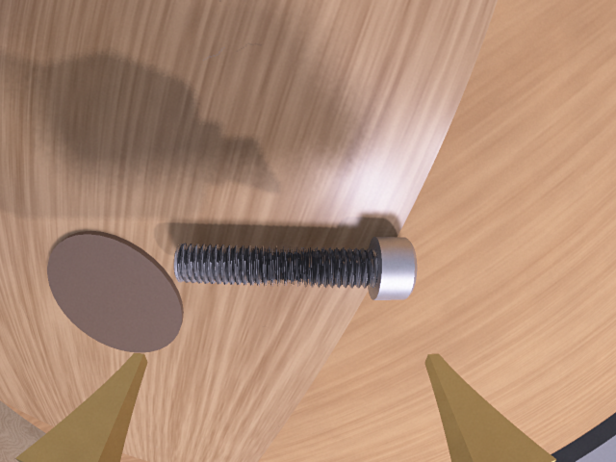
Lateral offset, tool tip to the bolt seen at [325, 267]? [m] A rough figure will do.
0.02 m to the right, roughly.
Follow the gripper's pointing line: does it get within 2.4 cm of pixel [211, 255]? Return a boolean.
false
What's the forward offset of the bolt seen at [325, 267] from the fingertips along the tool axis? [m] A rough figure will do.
I'd say 0.06 m.
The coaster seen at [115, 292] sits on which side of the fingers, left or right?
Confirmed: left.
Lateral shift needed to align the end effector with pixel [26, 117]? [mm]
Probably 139 mm to the left.
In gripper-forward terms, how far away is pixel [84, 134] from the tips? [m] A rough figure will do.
Approximately 0.09 m.
